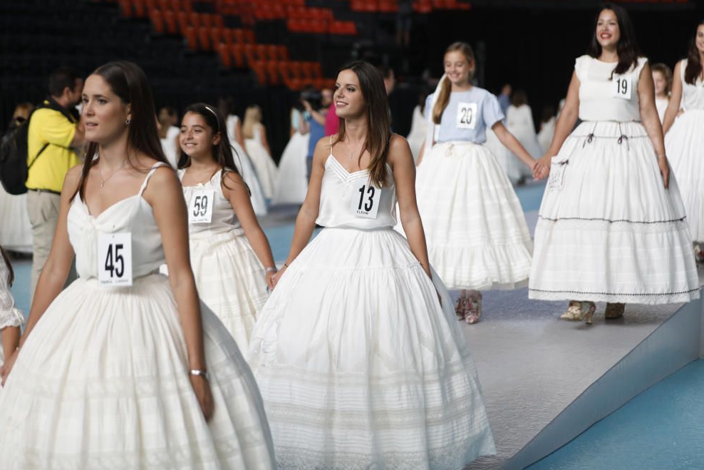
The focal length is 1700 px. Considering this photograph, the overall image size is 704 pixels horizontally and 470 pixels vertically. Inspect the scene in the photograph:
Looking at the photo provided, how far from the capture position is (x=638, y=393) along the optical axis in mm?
7993

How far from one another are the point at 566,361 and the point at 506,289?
5.18 feet

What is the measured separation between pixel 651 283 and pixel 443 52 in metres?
23.6

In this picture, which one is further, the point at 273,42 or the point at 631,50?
the point at 273,42

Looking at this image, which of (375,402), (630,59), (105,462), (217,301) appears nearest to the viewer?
(105,462)

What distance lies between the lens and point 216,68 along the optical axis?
89.3 feet

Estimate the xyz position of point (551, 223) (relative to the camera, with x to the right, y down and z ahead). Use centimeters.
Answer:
(100, -6, 853)

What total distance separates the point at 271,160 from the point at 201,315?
57.0ft

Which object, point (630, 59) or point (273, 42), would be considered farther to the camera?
point (273, 42)

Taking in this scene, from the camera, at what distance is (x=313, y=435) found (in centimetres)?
512

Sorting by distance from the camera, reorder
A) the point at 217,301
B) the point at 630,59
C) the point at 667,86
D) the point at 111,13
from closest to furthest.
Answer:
1. the point at 217,301
2. the point at 630,59
3. the point at 667,86
4. the point at 111,13

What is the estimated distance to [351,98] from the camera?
5.37 metres

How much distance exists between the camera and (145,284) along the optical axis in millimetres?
3864

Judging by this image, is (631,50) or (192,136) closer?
(192,136)

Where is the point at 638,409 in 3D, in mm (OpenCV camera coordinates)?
(1280, 776, 7598)

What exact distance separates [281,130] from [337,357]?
20.3 meters

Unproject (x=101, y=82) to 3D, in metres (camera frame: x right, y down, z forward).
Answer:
(-0.56, -0.34, 3.79)

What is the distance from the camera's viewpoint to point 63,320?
3.76 meters

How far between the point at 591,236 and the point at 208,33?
2107cm

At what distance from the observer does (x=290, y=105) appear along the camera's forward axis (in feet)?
83.9

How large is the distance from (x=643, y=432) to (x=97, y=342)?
3.83 metres

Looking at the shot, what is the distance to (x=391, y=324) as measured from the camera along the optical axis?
16.7ft

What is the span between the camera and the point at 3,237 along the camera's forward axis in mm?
14047
